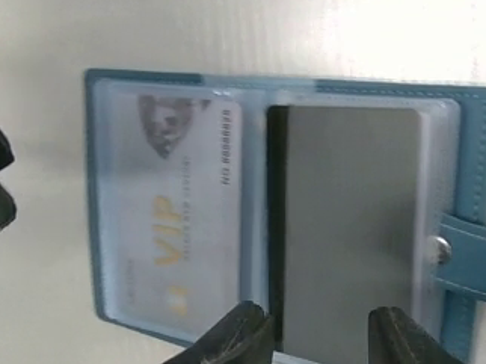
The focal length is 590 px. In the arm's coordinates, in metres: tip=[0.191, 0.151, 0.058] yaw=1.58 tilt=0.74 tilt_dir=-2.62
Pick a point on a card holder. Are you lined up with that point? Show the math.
Card holder: pixel (323, 201)
Spot straight below the gripper: (374, 272)
Error right in the image ≈ -0.018 m
Error up in the image ≈ 0.021 m
Image right, in the arm's axes = (cos(yaw), sin(yaw)) = (cos(1.58), sin(1.58)) = (-0.009, 1.000)
Image up, in the arm's axes = (-sin(yaw), cos(yaw)) = (-1.000, -0.009)
Move = error right × image right + error up × image up = -0.018 × (-0.009, 1.000) + 0.021 × (-1.000, -0.009) = (-0.021, -0.018) m
Goal = tip + move = (0.191, 0.151) + (-0.021, -0.018) = (0.170, 0.133) m
Length of the move = √((-0.021)² + (-0.018)²) = 0.028 m
Lined up (within 0.02 m)? 0.028 ≥ 0.02, so no
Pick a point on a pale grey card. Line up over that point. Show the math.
Pale grey card: pixel (353, 156)
Spot straight below the gripper: (374, 272)
Error right in the image ≈ -0.008 m
Error up in the image ≈ 0.036 m
Image right, in the arm's axes = (cos(yaw), sin(yaw)) = (cos(1.58), sin(1.58)) = (-0.009, 1.000)
Image up, in the arm's axes = (-sin(yaw), cos(yaw)) = (-1.000, -0.009)
Move = error right × image right + error up × image up = -0.008 × (-0.009, 1.000) + 0.036 × (-1.000, -0.009) = (-0.036, -0.008) m
Goal = tip + move = (0.191, 0.151) + (-0.036, -0.008) = (0.155, 0.143) m
Length of the move = √((-0.036)² + (-0.008)²) = 0.037 m
Lined up before moving (within 0.02 m)? 0.037 ≥ 0.02, so no
